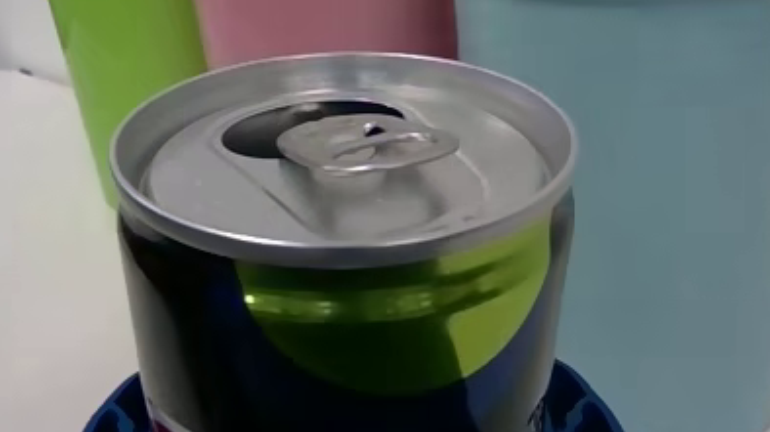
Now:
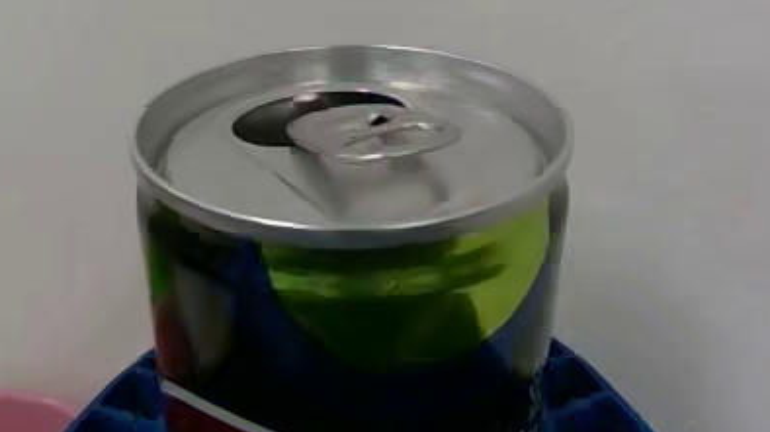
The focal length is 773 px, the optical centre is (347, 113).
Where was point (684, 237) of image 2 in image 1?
out of view
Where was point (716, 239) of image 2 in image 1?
out of view
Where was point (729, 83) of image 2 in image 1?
out of view
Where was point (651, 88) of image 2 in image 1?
out of view
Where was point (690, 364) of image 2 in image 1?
out of view
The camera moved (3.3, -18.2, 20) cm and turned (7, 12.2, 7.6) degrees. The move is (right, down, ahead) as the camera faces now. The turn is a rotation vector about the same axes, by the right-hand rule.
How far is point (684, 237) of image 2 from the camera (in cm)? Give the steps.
In image 1: out of view, so can't triangulate
Estimated depth ≈ 18.6 cm
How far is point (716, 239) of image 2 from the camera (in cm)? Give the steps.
In image 1: out of view, so can't triangulate
Estimated depth ≈ 18.3 cm
